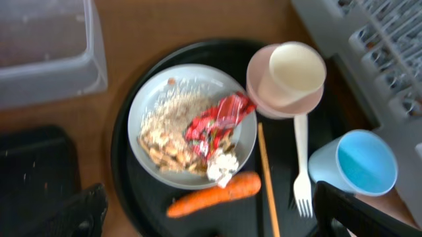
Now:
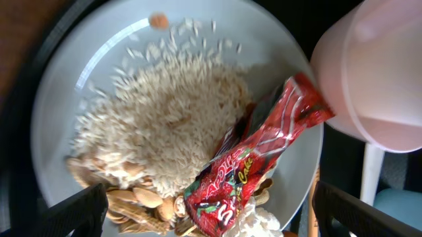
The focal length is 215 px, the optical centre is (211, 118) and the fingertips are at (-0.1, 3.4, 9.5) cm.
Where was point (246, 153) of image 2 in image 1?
[211, 123]
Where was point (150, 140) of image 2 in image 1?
[170, 124]
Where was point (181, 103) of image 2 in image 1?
[182, 110]
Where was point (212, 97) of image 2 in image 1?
[196, 106]
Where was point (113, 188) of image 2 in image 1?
[156, 148]
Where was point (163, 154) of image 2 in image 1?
[175, 129]
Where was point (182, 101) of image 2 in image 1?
[183, 109]
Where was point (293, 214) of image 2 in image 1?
[247, 157]
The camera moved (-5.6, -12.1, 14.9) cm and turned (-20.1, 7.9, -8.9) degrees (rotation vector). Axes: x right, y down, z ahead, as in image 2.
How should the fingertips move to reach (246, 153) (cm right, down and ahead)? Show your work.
In image 1: (211, 123)
Lens distortion: small
With the camera's turn undone = (211, 123) rotated by (20.1, -7.9, 8.9) degrees = (185, 42)
Disparity in y = 42 − 153 = -111 px
Pixels from centre = 42 − 118 = -76 px
Depth = (focal length × move down − pixels from centre × move ahead) / disparity = (215 × (-12.1) − (-76) × 14.9) / (-111) = (-2601.5 − (-1132.4)) / (-111) = -1469.1 / (-111) = 13.2 cm
Right of the camera = (x − centre x) × depth / focal length = (246 − 211) × 13.2 / 215 = 2.1 cm
Down from the camera = (y − centre y) × depth / focal length = (153 − 118) × 13.2 / 215 = 2.1 cm
From the fingertips = (right, down, depth) − fingertips = (2.1, 2.1, 13.2) − (-0.1, 3.4, 9.5) = (2.2, -1.3, 3.7) cm
Between the fingers? no
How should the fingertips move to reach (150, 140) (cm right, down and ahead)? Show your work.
In image 1: (170, 124)
Lens distortion: small
With the camera's turn undone = (170, 124) rotated by (20.1, -7.9, 8.9) degrees = (140, 35)
Disparity in y = 35 − 140 = -105 px
Pixels from centre = 35 − 118 = -83 px
Depth = (focal length × move down − pixels from centre × move ahead) / disparity = (215 × (-12.1) − (-83) × 14.9) / (-105) = (-2601.5 − (-1236.7)) / (-105) = -1364.8 / (-105) = 13.0 cm
Right of the camera = (x − centre x) × depth / focal length = (150 − 211) × 13.0 / 215 = -3.7 cm
Down from the camera = (y − centre y) × depth / focal length = (140 − 118) × 13.0 / 215 = 1.3 cm
From the fingertips = (right, down, depth) − fingertips = (-3.7, 1.3, 13.0) − (-0.1, 3.4, 9.5) = (-3.6, -2.1, 3.5) cm
Between the fingers? no
